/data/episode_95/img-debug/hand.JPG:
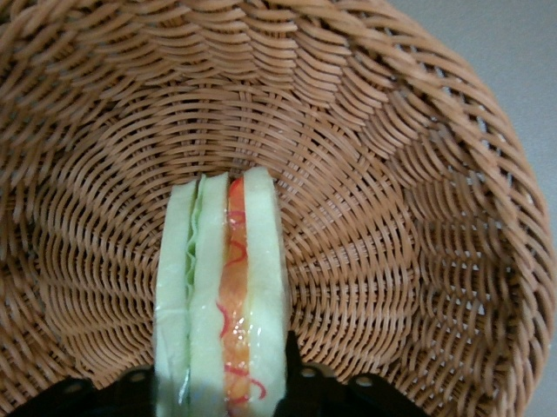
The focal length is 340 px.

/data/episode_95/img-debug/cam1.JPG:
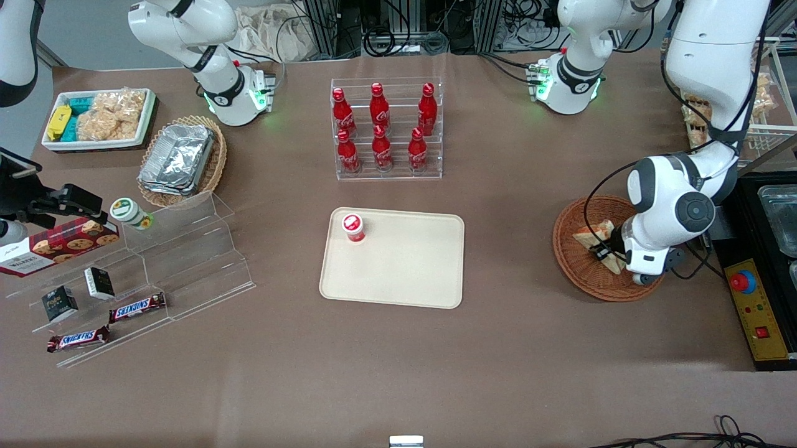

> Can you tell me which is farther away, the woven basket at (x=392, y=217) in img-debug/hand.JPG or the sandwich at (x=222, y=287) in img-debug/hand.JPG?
woven basket
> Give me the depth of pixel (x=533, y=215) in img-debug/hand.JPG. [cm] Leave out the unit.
12.4
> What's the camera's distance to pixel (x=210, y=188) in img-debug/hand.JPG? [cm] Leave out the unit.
14.0
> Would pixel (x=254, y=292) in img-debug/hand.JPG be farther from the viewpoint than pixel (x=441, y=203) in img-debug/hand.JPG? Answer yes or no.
no
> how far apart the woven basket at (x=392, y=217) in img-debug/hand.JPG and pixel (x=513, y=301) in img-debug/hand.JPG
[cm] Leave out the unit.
6.1
